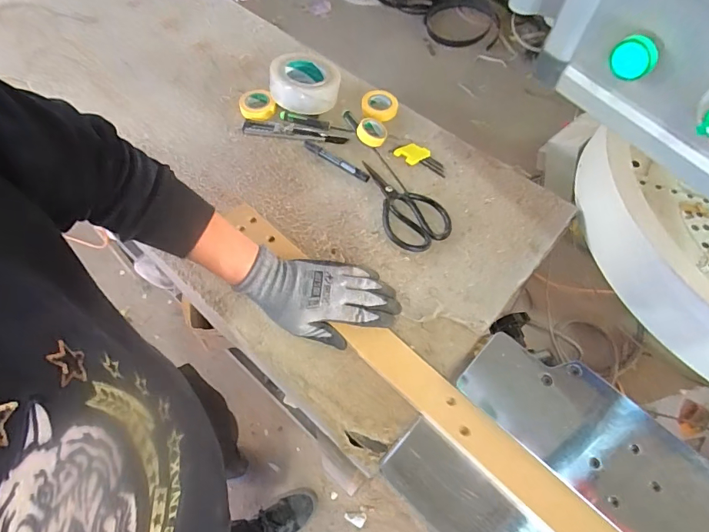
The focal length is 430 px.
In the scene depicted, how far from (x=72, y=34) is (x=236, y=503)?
1257 mm

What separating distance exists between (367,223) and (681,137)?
0.42 m

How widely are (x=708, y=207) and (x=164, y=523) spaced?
847 mm

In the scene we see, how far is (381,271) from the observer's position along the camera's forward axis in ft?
2.03

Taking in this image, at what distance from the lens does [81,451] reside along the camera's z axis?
0.24 metres

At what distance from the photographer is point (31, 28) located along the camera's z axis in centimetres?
86.5

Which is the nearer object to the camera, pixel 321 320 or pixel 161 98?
pixel 321 320

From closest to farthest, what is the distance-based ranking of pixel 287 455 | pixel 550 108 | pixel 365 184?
pixel 365 184, pixel 287 455, pixel 550 108

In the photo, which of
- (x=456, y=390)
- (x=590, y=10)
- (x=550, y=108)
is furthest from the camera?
(x=550, y=108)

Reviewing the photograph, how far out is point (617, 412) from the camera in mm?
746

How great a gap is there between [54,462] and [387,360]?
0.38m

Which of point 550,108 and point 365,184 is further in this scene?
point 550,108

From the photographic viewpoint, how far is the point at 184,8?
942 millimetres

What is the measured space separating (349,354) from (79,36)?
0.87m

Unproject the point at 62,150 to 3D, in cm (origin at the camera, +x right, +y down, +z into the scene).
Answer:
(-23.3, -9.2, 34.2)

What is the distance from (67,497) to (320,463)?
1.25 m

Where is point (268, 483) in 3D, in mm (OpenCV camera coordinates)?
(-266, 674, 1330)

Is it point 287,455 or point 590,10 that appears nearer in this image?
point 590,10

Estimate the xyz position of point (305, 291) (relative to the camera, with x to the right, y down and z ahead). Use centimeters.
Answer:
(-6.0, 3.2, 52.9)

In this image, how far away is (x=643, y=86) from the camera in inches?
12.12

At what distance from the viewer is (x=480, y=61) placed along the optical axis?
7.305 feet

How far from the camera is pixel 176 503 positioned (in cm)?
34.0

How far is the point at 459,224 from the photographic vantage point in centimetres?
66.5
